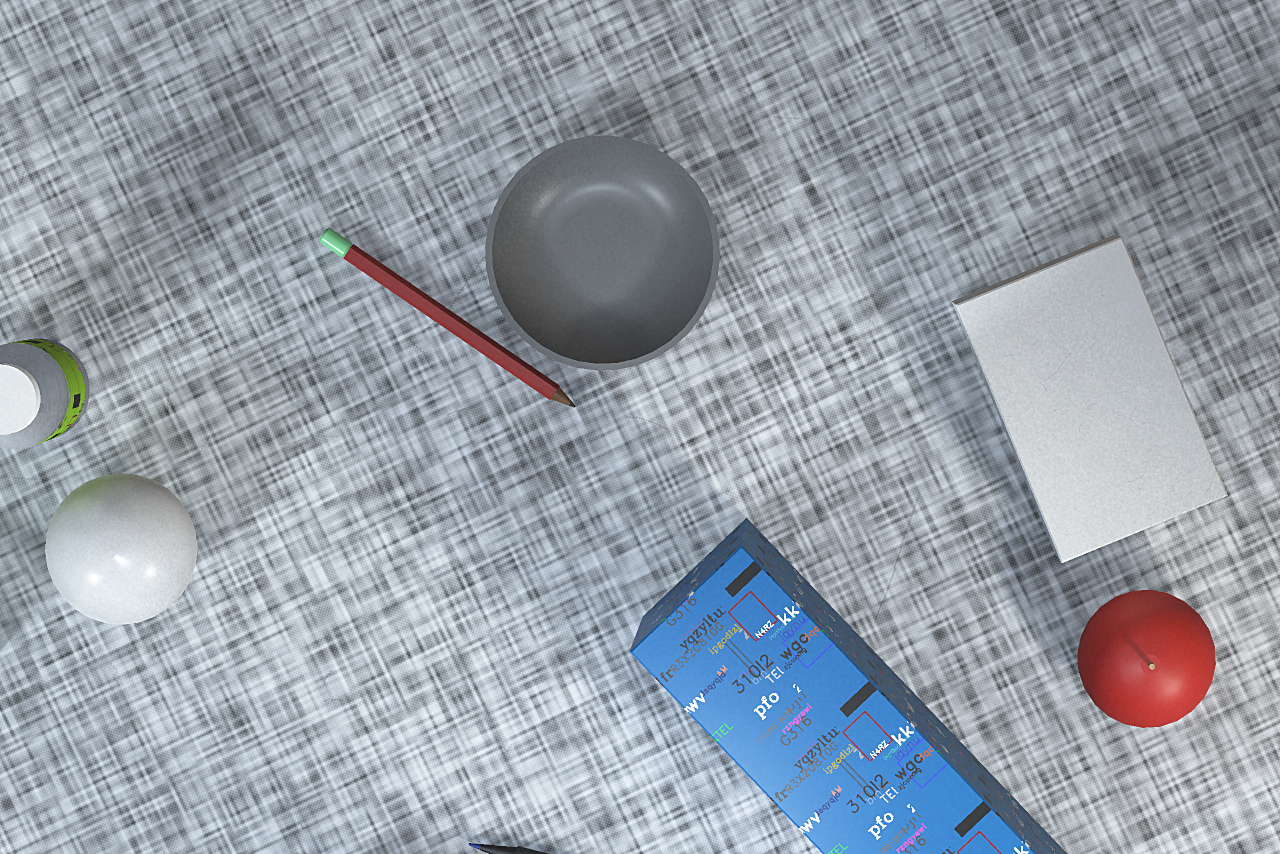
i need the depth for the pencil at (444, 316)
Measure in feet. ~7.7 ft
i need the depth for the ball at (121, 548)
Measure in feet. ~7.5 ft
i need the depth for the bowl at (602, 252)
Measure in feet. ~7.7 ft
